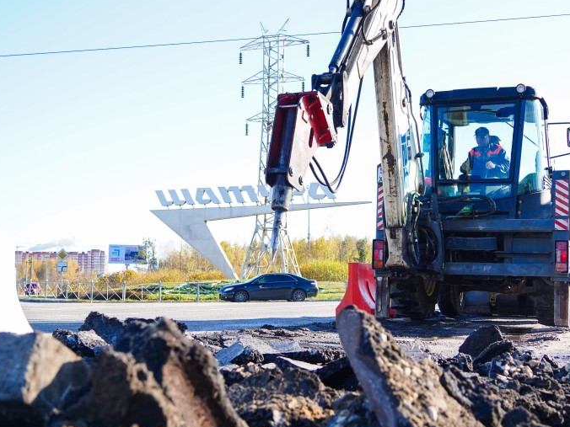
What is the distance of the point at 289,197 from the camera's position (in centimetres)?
745

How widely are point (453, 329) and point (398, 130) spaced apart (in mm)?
3419

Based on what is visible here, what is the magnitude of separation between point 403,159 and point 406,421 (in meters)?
9.52

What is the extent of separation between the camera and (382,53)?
37.5 ft

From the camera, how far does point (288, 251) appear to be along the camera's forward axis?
4847 centimetres

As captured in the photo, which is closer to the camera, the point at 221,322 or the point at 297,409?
the point at 297,409

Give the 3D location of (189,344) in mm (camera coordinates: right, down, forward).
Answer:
(-420, 578, 3204)

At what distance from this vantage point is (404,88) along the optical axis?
12455 millimetres

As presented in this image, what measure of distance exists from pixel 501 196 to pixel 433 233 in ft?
4.15

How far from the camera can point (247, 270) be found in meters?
47.1

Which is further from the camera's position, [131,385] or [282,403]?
[282,403]

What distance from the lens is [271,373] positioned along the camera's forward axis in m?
4.92

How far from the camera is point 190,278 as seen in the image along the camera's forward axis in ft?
170

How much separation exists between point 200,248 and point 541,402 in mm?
41251

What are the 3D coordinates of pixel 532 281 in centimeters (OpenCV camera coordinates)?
(412, 115, 1265)

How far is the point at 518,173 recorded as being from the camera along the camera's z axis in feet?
40.2

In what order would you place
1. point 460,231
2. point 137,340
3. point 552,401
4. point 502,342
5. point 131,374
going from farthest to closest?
1. point 460,231
2. point 502,342
3. point 552,401
4. point 137,340
5. point 131,374

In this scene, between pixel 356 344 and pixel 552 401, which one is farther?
pixel 552 401

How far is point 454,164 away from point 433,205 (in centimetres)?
88

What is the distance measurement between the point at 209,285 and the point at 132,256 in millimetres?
13763

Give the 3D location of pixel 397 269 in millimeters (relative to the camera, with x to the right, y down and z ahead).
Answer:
(1840, 916, 12261)

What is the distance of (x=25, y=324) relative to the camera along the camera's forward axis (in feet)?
26.0

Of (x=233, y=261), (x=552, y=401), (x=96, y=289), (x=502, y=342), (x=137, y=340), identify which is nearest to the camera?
(x=137, y=340)
